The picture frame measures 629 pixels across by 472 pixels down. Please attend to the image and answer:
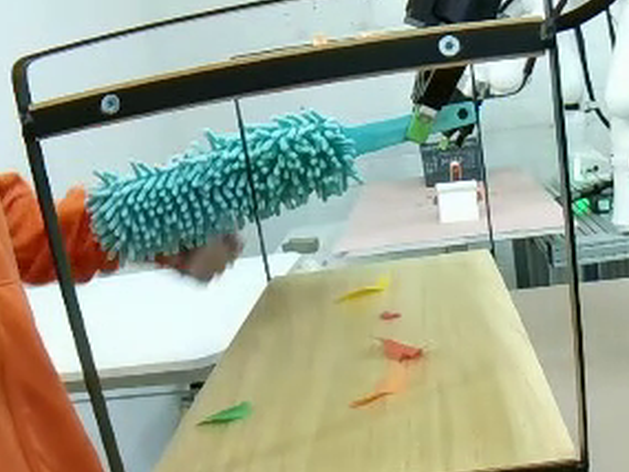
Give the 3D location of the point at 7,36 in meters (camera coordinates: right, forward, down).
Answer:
(-0.862, 2.121, -0.586)

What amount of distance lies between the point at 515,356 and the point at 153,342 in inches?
31.52

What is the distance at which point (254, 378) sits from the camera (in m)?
0.469

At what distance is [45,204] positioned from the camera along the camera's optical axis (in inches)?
12.51

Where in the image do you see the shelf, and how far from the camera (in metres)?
(312,437), 0.374 metres

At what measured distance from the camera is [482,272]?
616 millimetres

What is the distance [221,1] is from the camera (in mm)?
3525

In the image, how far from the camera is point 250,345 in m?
0.535

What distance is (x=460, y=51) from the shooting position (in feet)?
0.923

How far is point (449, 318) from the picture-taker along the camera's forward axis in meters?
0.518

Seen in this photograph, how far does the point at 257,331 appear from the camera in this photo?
1.822ft

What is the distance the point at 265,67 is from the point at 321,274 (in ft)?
1.346

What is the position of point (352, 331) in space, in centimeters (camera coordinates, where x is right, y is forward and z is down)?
(2.5, 52.3, 6.3)
